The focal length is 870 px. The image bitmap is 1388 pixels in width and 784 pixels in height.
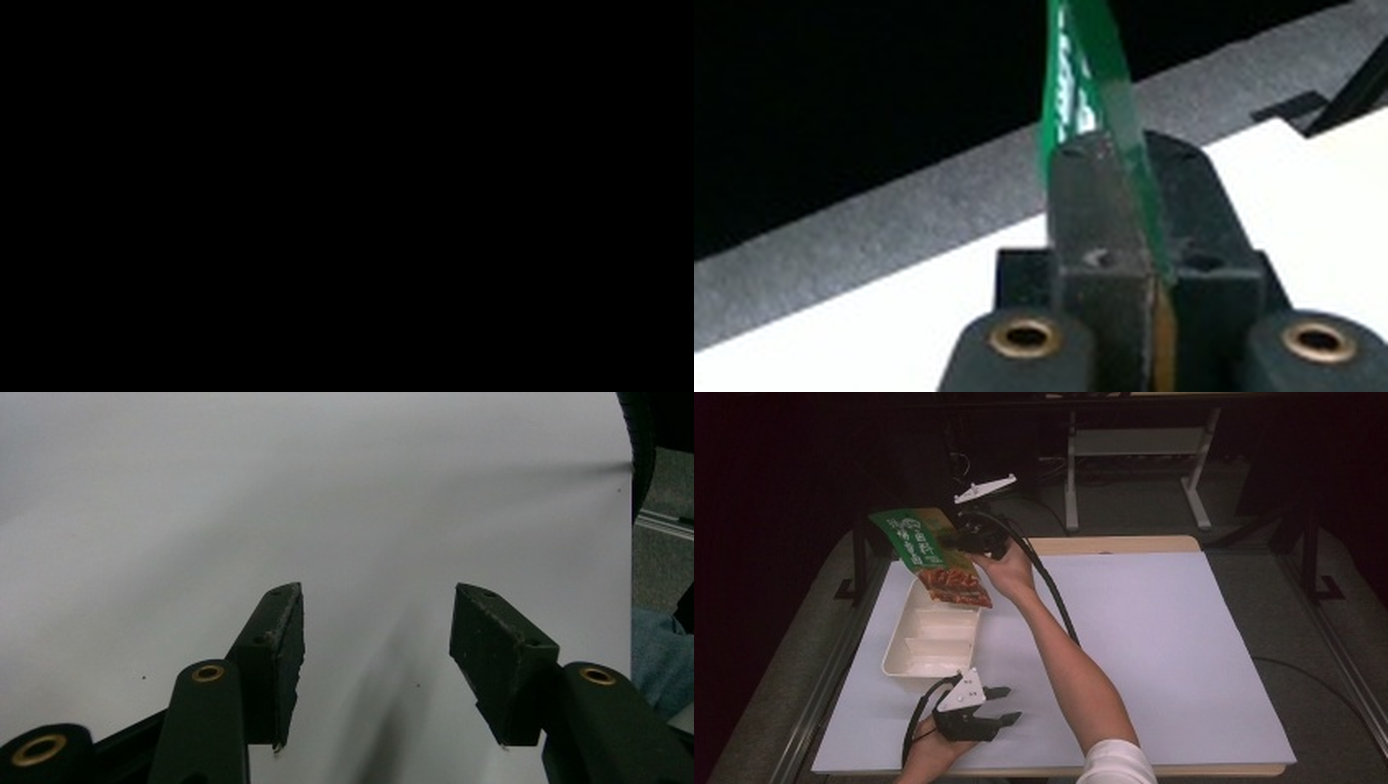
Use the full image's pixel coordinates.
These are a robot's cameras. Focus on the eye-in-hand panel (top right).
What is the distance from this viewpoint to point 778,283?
3.919ft

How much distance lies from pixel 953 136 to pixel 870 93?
5.69 inches

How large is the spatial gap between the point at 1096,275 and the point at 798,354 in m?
0.336

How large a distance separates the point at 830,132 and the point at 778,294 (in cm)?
24.9

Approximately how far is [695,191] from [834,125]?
0.190 m

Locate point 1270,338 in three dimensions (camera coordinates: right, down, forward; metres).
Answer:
(0.019, 0.012, 0.073)

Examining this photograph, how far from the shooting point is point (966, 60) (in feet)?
3.610

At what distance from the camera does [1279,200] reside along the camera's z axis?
421mm

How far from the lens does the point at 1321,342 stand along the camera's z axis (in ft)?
0.242

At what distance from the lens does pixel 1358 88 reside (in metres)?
1.275

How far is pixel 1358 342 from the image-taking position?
72mm

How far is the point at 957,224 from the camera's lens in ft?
4.023

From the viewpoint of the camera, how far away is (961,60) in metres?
1.098

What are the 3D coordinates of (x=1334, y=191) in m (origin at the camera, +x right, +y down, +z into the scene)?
(0.142, -0.003, 0.419)

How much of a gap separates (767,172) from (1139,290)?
3.531 feet

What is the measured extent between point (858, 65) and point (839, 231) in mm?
299

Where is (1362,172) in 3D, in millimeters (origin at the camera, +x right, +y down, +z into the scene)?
(170, -13, 457)

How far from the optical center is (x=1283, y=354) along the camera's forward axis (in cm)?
7.1
